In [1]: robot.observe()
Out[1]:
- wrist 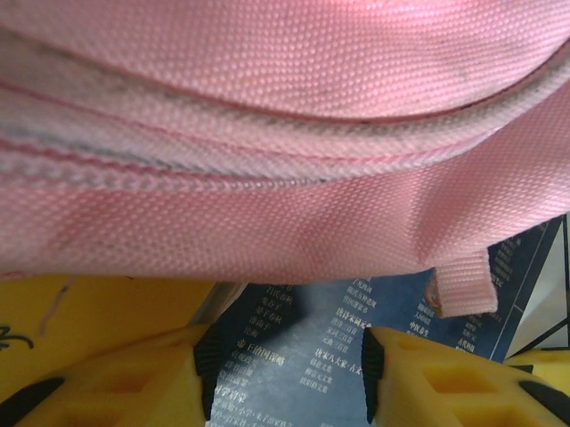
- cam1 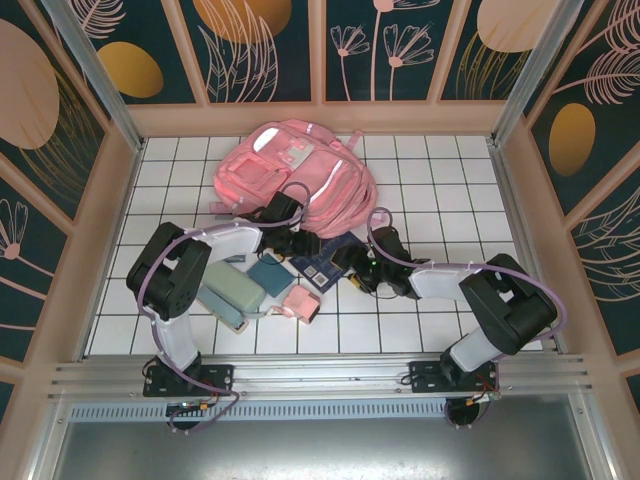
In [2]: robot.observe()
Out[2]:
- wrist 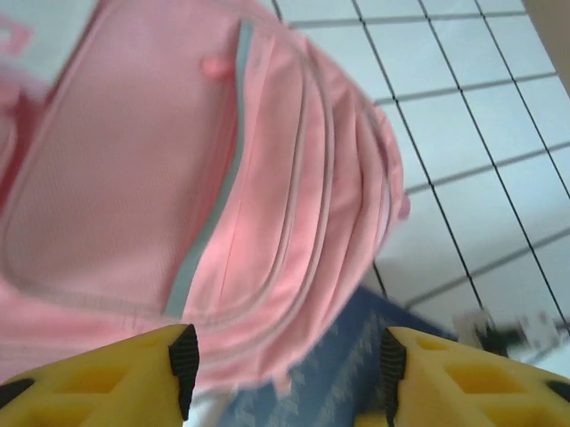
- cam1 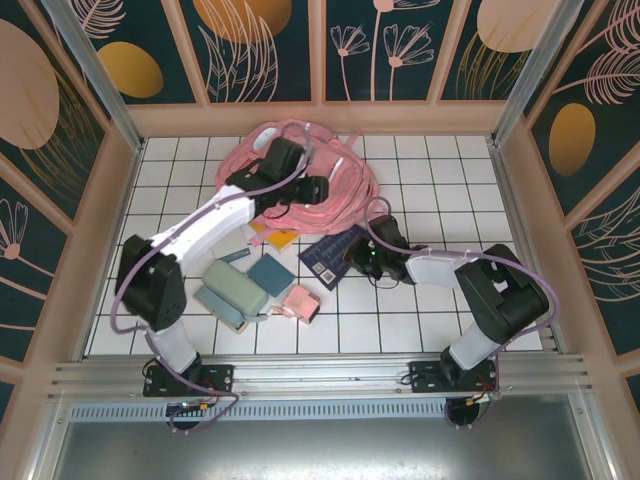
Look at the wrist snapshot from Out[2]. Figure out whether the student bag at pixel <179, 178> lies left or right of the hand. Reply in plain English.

Measured against the claw, the student bag at pixel <179, 178> lies left.

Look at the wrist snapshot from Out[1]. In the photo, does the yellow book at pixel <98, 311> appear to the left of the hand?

yep

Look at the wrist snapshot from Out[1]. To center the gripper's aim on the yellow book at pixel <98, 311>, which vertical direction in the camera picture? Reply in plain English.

To be aimed dead at the yellow book at pixel <98, 311>, I should move in my camera view up.

